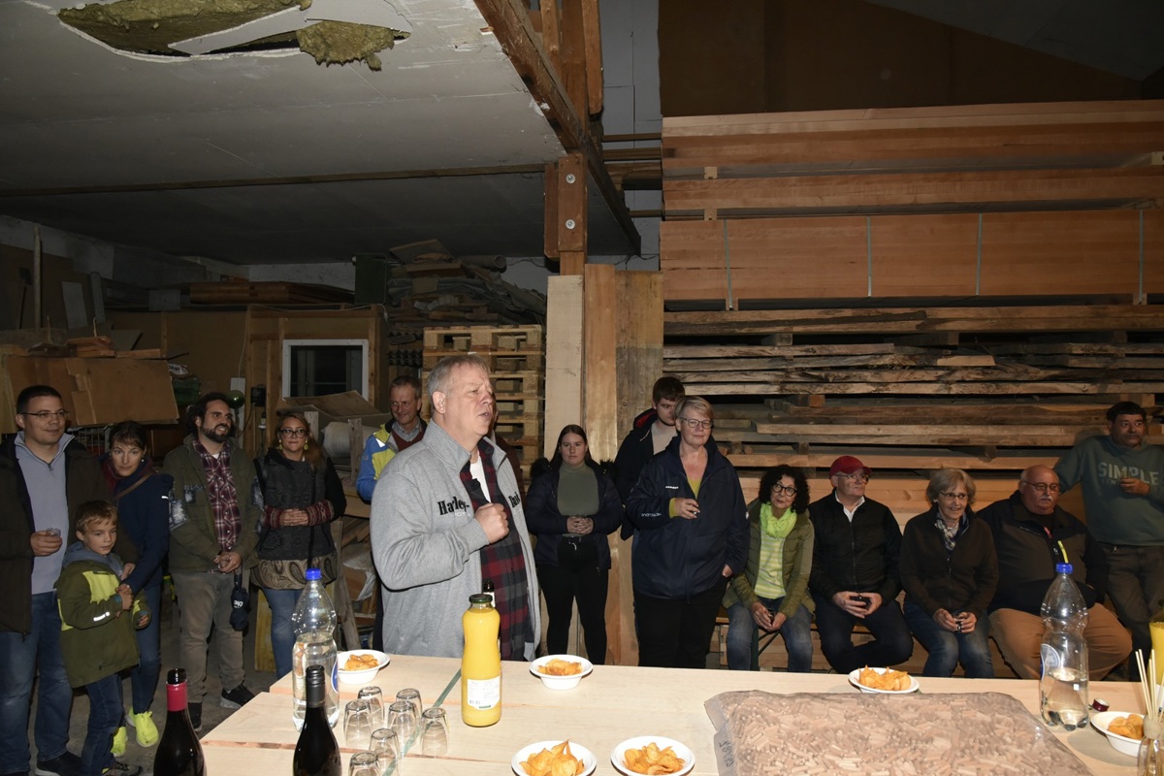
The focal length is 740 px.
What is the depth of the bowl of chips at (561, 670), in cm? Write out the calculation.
Edges: (529, 670), (592, 670)
Actual size ~ 22.1 cm
Size in pixels = 592 - 529 = 63 px
Distance from the camera = focal length * actual size / size in pixels = 740 * 22.1 / 63 = 259.6 cm
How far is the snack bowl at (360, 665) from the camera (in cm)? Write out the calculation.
Edges: (337, 662), (389, 662)
Actual size ~ 17.7 cm
Size in pixels = 389 - 337 = 52 px
Distance from the camera = focal length * actual size / size in pixels = 740 * 17.7 / 52 = 251.9 cm
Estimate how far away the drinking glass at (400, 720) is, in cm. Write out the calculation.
Edges: (402, 699), (402, 746)
Actual size ~ 13.3 cm
Size in pixels = 746 - 699 = 47 px
Distance from the camera = focal length * actual size / size in pixels = 740 * 13.3 / 47 = 209.4 cm
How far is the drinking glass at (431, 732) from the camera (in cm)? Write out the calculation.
Edges: (433, 707), (433, 756)
Actual size ~ 13.9 cm
Size in pixels = 756 - 707 = 49 px
Distance from the camera = focal length * actual size / size in pixels = 740 * 13.9 / 49 = 209.9 cm
